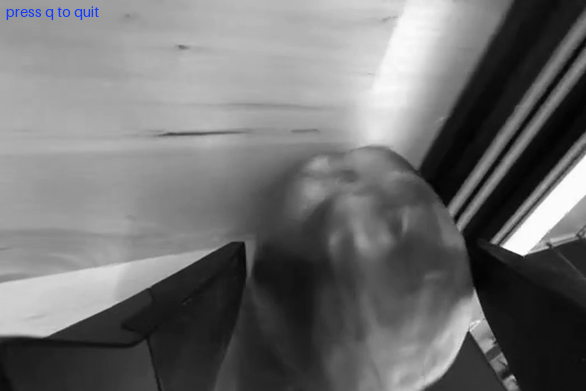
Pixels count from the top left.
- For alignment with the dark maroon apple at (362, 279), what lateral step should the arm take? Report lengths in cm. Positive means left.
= +0.4
